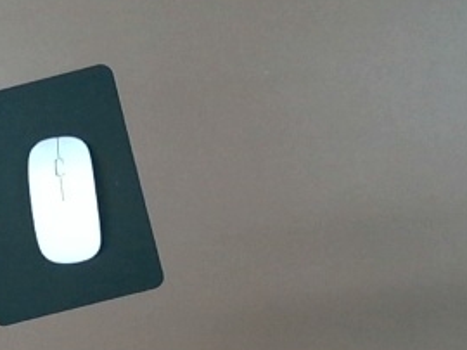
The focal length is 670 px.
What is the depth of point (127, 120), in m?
0.608
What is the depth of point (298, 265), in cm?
62.4
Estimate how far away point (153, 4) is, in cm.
59.8
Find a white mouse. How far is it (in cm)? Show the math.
Pixel: (63, 177)
Endpoints: (55, 136), (71, 262)
Size in the image = √((71 − 55)² + (262 − 136)²) = 127 px
True size ≈ 11.3 cm
Depth = focal length × true size ÷ size in the image = 670 × 11.3 ÷ 127 = 59.6 cm
